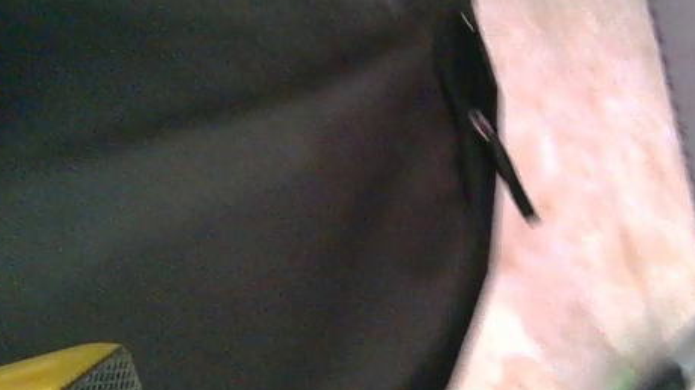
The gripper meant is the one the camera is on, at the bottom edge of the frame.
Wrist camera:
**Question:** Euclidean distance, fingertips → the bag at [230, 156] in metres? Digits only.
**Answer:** 0.123

